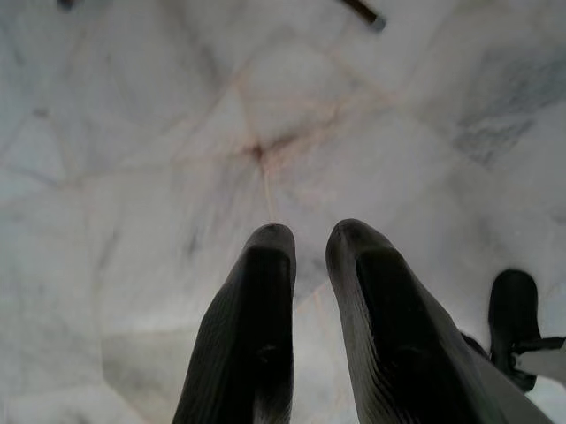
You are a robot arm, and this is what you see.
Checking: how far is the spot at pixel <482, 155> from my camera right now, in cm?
63.1

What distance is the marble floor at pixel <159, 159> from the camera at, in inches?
28.4

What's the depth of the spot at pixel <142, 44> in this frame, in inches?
31.8

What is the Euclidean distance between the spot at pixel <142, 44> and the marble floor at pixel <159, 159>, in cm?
29.5

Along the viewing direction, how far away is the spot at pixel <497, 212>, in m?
0.621

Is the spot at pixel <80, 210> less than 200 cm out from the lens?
yes

